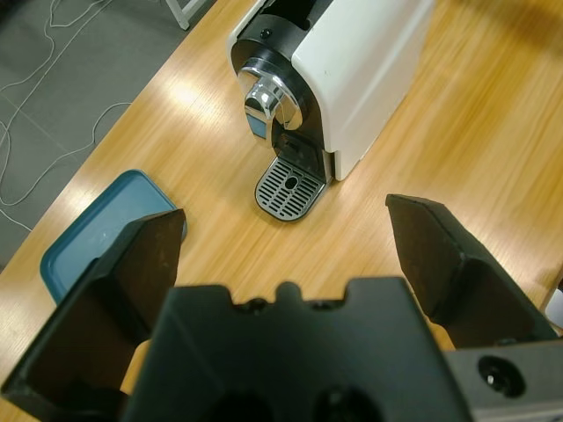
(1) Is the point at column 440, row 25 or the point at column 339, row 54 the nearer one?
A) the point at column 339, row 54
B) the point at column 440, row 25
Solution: A
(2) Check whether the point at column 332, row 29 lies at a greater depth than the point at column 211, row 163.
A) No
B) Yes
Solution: A
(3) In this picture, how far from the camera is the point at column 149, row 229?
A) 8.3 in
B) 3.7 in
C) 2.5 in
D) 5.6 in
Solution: B
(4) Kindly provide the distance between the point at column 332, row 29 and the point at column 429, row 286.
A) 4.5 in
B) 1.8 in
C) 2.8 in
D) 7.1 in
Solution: D
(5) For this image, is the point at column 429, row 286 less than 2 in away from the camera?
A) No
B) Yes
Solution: A
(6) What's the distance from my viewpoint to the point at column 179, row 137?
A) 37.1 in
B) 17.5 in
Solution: B
